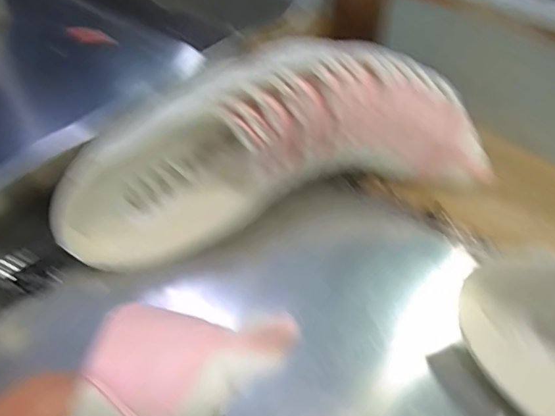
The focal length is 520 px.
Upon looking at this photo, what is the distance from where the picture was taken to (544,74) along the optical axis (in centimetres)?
75.7

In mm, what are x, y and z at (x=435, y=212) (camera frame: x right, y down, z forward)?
(202, 6, 652)

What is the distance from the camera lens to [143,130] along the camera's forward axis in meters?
0.572

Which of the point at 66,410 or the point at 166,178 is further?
the point at 166,178

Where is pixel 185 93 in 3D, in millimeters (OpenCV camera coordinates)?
(-105, -131, 611)

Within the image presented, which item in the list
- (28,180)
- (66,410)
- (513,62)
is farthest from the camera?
(513,62)

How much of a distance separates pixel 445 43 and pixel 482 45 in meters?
0.054

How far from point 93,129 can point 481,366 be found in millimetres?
470

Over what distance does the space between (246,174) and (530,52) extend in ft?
1.563

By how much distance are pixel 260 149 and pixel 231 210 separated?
0.080 meters

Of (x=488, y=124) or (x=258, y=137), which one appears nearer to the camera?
(x=258, y=137)

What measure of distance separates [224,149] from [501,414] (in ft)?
1.387

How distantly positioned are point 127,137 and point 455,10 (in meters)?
0.512

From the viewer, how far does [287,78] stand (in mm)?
607

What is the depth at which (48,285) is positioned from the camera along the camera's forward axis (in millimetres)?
564

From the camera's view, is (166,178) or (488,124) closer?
(166,178)

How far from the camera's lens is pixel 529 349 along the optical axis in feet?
1.583

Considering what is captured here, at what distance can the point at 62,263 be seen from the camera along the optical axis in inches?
23.11

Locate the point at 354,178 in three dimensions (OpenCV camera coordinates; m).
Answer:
(0.100, -0.039, 0.671)

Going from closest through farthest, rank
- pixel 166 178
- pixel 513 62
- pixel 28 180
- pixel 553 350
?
pixel 553 350 < pixel 28 180 < pixel 166 178 < pixel 513 62

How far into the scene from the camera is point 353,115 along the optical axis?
61.7cm

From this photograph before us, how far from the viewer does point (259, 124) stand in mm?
581

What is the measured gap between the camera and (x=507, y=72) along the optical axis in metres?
0.772
